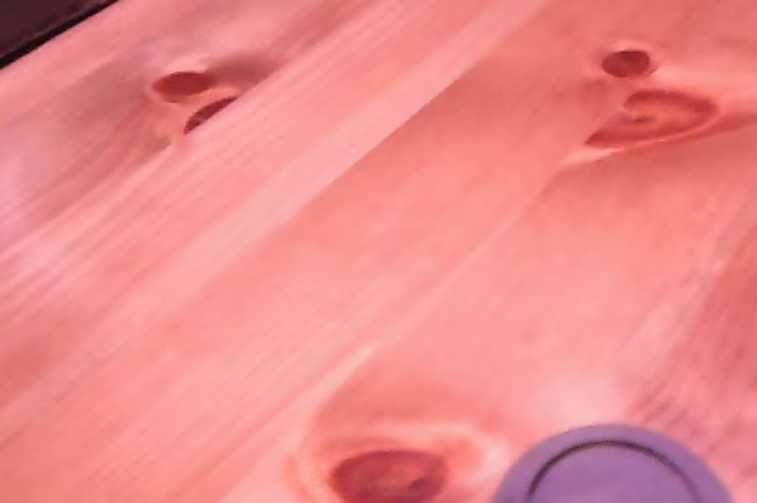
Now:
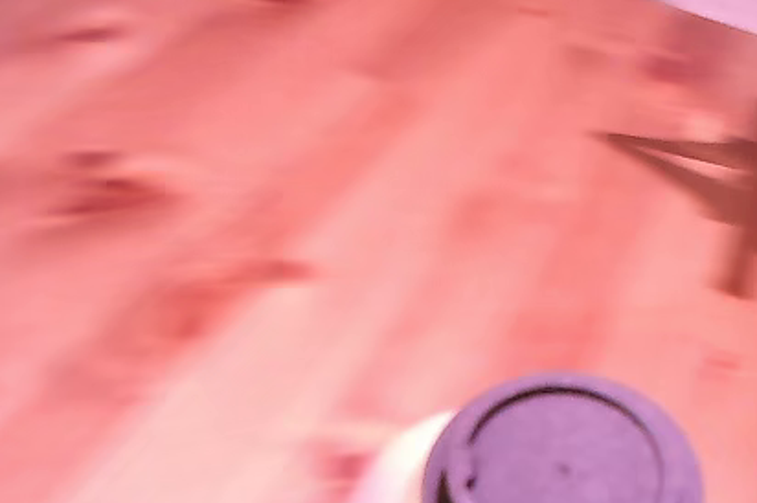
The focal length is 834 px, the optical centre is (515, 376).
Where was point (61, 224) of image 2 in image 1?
[612, 158]
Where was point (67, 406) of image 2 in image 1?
hidden
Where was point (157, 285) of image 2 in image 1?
out of view
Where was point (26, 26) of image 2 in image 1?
out of view
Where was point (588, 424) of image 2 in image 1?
moved
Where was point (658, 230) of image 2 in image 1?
out of view
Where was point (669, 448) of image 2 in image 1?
moved
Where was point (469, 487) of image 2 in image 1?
moved
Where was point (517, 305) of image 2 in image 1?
out of view
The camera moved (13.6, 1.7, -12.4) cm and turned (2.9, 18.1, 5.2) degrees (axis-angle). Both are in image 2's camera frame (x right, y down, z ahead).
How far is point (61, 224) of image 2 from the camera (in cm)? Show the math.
Same point in image 1: (612, 158)
Lens distortion: small
With the camera's turn undone = (612, 158) rotated by (-2.9, -18.1, -5.2) degrees = (328, 204)
Disparity in x = 328 - 61 = 267 px
Pixels from centre = 328 - 515 = -187 px
Depth = (focal length · move right - pixels from centre · move ahead) / disparity = (834 · 13.6 - (-187) · (-12.4)) / 267 = (11342.4 - 2318.8) / 267 = 9023.6 / 267 = 33.8 cm
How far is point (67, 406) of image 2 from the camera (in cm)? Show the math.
Same point in image 1: hidden, so can't triangulate
Estimated depth ≈ 29.1 cm
